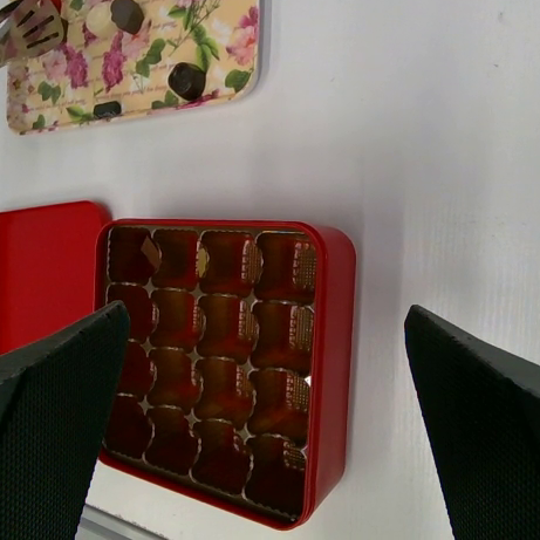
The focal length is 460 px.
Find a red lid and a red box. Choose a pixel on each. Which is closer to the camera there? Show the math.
Red lid: pixel (39, 247), depth ≈ 46.4 cm
Red box: pixel (284, 275), depth ≈ 31.2 cm
Compare the depths: 31.2 < 46.4
Closer: red box
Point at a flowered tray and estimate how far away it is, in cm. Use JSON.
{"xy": [203, 21], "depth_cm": 36.0}
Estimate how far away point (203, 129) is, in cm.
36.4
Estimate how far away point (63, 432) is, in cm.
10.5
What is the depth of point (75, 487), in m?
0.111
